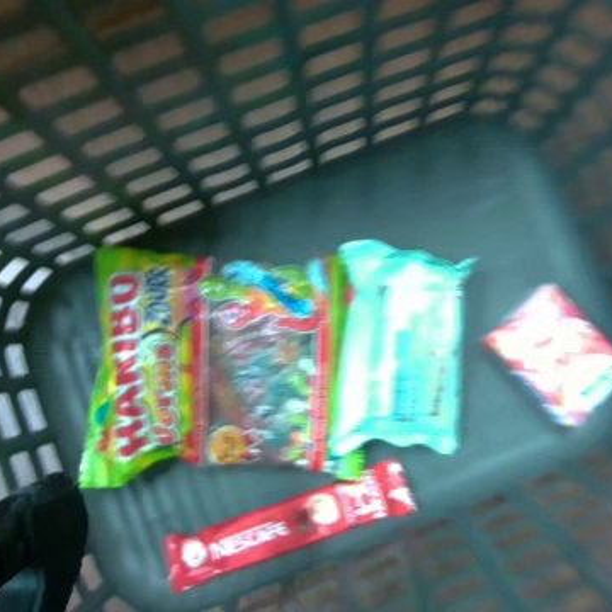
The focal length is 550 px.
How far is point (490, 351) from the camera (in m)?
0.36
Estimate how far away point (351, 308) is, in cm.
33.0
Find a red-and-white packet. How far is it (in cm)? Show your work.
Location: (276, 529)
Edges: (168, 565), (406, 484)
Size in pixels = √((406 - 168)² + (565 - 484)²) = 251 px
Real size ≈ 15.5 cm
Distance from the camera = focal length × real size / size in pixels = 550 × 15.5 / 251 = 34.0 cm
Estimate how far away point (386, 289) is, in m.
0.32
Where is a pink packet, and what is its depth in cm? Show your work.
Location: (555, 349)
Edges: (517, 311), (602, 401)
Size in pixels = √((602 - 517)² + (401 - 311)²) = 124 px
Real size ≈ 7.3 cm
Distance from the camera = focal length × real size / size in pixels = 550 × 7.3 / 124 = 32.4 cm
